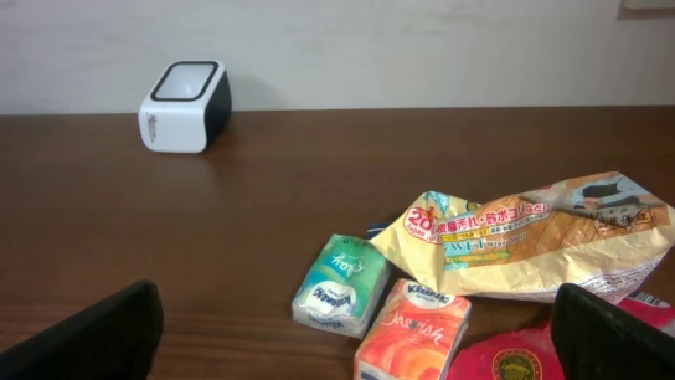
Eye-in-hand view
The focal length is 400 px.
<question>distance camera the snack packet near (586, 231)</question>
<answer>21.8 cm.</answer>
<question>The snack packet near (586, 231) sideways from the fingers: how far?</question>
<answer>12.6 cm to the right.</answer>
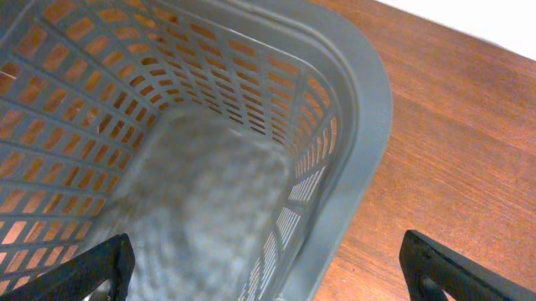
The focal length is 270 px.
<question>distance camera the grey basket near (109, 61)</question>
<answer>30.0 cm.</answer>
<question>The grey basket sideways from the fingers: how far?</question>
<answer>17.8 cm to the left.</answer>
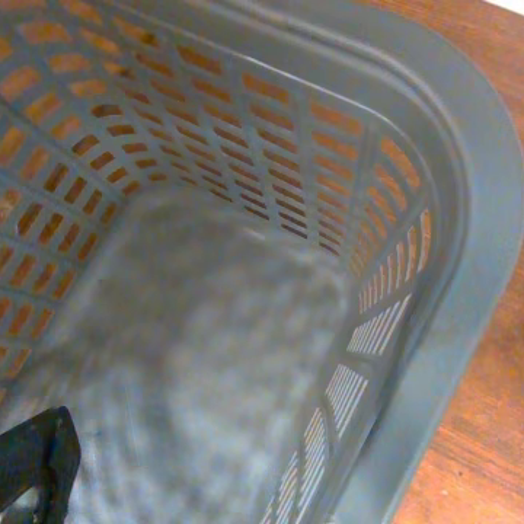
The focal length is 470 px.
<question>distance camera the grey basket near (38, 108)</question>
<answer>30.5 cm.</answer>
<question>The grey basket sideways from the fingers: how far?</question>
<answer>17.9 cm to the left.</answer>
